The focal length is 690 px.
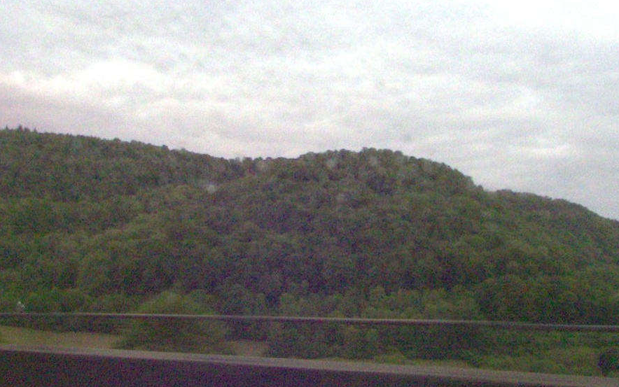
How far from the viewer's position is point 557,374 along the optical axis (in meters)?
5.12

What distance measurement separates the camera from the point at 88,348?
25.3 ft

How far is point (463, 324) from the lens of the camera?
5.38m

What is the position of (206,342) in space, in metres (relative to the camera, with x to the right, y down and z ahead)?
(-10.58, 14.67, 68.98)

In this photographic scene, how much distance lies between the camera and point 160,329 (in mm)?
65963

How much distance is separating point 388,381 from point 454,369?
561mm

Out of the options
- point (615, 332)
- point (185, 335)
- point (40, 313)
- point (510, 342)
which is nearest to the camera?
point (615, 332)

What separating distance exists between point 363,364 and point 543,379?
5.14ft

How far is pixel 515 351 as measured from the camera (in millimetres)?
5191

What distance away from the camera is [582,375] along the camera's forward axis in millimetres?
5032

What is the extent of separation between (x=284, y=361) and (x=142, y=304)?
64371 millimetres

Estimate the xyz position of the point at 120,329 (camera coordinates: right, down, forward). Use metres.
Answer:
(-18.81, 12.96, 66.31)

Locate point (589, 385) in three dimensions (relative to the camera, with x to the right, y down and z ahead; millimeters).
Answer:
(1987, 1314, 4879)

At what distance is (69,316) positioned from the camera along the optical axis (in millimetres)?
7523

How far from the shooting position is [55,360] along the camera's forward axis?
7.29 metres

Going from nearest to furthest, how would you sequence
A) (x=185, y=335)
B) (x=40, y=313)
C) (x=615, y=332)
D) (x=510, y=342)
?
(x=615, y=332), (x=510, y=342), (x=40, y=313), (x=185, y=335)

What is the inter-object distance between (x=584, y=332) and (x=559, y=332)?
0.18 meters

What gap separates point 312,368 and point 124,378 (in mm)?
2145

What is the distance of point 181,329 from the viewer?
66.8m

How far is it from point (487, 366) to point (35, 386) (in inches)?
197

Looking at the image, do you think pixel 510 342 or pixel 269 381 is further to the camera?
pixel 269 381

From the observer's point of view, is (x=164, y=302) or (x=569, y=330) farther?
(x=164, y=302)

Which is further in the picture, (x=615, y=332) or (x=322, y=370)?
(x=322, y=370)
